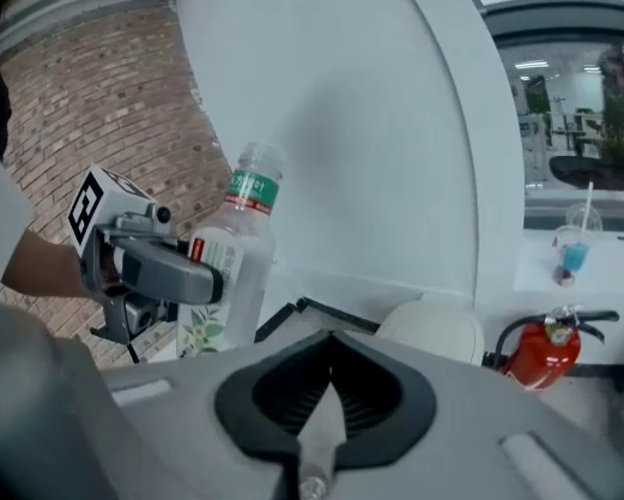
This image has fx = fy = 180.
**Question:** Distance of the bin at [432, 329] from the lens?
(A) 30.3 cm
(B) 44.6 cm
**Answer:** (A)

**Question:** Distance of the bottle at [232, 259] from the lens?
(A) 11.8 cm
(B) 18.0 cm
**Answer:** (A)

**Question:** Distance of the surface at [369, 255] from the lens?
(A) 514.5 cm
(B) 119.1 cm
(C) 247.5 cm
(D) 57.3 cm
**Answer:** (D)

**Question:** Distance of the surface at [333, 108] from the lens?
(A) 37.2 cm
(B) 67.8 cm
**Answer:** (A)

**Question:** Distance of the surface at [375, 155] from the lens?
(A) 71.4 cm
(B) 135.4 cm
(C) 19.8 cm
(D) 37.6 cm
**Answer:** (D)

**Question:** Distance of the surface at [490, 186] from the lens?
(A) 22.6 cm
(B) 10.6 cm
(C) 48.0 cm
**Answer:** (A)

